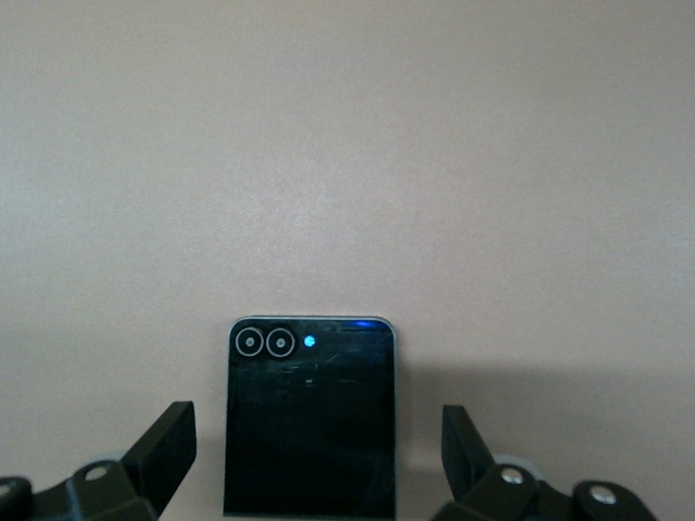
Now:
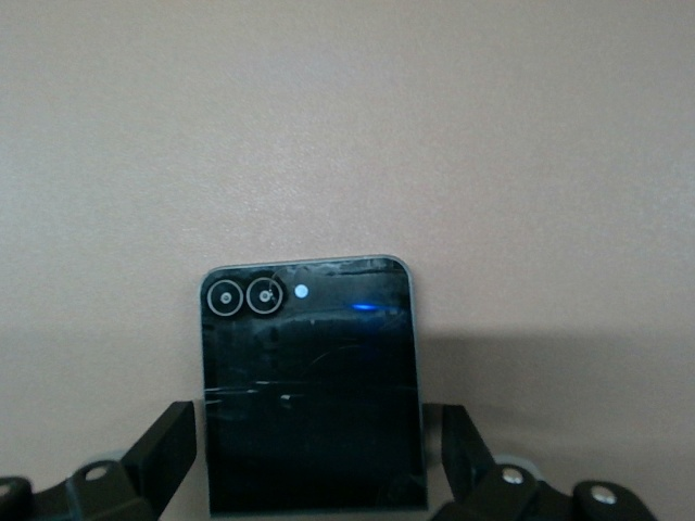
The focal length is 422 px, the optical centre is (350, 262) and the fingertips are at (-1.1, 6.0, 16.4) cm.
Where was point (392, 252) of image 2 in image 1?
[383, 313]
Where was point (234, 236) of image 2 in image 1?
[257, 289]
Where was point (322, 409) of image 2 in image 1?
[319, 435]
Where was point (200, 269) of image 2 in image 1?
[228, 313]
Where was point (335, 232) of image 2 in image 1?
[338, 293]
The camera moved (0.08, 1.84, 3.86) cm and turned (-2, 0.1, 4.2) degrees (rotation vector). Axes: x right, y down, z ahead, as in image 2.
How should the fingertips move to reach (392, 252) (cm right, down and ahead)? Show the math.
Match in image 1: (383, 313)
Lens distortion: small
With the camera's turn undone = (383, 313) rotated by (2, -0.1, -4.2) degrees = (385, 296)
Parallax in y = 296 - 252 = 44 px
Pixels from centre = 296 - 262 = 34 px
Depth = (focal length × move down - pixels from centre × move ahead) / parallax = (422 × 1.84 - 34 × 3.86) / 44 = (776.48 - 131.24) / 44 = 645.24 / 44 = 14.7 cm
Right of the camera = (x - centre x) × depth / focal length = (392 - 350) × 14.7 / 422 = 1.5 cm
Down from the camera = (y - centre y) × depth / focal length = (252 - 262) × 14.7 / 422 = -0.3 cm
Offset = (right, down, depth) - fingertips = (1.5, -0.3, 14.7) - (-1.1, 6.0, 16.4) = (2.6, -6.3, -1.7) cm
Between the fingers? no
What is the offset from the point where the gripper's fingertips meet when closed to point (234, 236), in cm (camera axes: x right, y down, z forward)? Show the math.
Match in image 1: (257, 289)
Lens distortion: small
With the camera's turn undone = (257, 289) rotated by (2, -0.1, -4.2) degrees = (258, 281)
Parallax in y = 281 - 236 = 45 px
Pixels from centre = 281 - 262 = 19 px
Depth = (focal length × move down - pixels from centre × move ahead) / parallax = (422 × 1.84 - 19 × 3.86) / 45 = (776.48 - 73.34) / 45 = 703.14 / 45 = 15.6 cm
Right of the camera = (x - centre x) × depth / focal length = (234 - 350) × 15.6 / 422 = -4.3 cm
Down from the camera = (y - centre y) × depth / focal length = (236 - 262) × 15.6 / 422 = -1.0 cm
Offset = (right, down, depth) - fingertips = (-4.3, -1.0, 15.6) - (-1.1, 6.0, 16.4) = (-3.2, -7.0, -0.8) cm
Between the fingers? no
